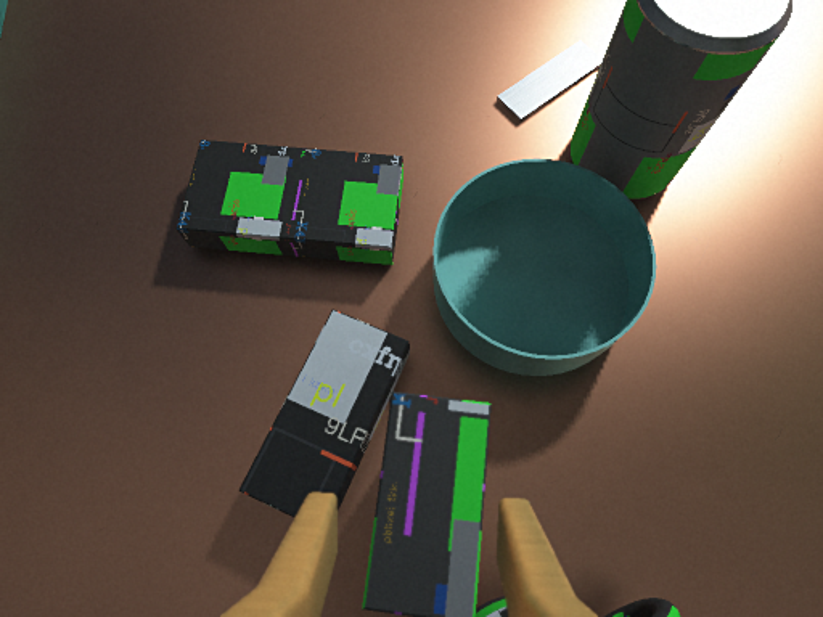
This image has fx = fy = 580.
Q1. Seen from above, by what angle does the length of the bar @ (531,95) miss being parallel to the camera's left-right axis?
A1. Approximately 38 degrees

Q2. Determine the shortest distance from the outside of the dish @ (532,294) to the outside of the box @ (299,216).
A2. Approximately 23 millimetres

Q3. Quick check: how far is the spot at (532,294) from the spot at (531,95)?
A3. Approximately 138 millimetres

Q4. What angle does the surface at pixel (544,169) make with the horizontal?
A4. Approximately 88 degrees

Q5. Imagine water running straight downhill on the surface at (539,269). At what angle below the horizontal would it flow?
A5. Approximately 0 degrees

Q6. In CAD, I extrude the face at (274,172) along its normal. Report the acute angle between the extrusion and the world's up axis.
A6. Approximately 0 degrees

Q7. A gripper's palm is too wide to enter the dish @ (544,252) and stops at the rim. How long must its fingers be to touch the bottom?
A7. Approximately 33 millimetres

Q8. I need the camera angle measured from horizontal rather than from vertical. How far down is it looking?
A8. Approximately 70 degrees

